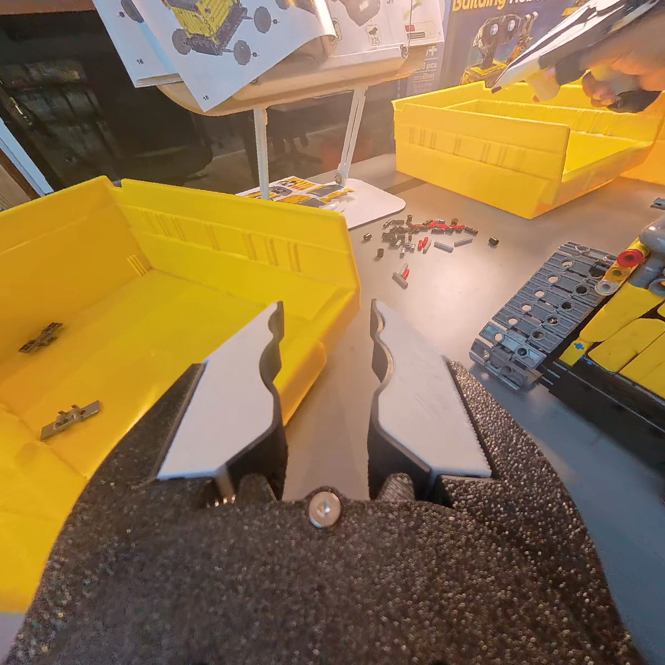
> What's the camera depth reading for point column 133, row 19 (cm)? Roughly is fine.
approx. 21 centimeters
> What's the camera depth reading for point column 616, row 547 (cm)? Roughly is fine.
approx. 14 centimeters
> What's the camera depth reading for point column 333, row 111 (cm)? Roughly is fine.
approx. 208 centimeters
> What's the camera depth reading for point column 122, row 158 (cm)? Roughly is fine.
approx. 165 centimeters
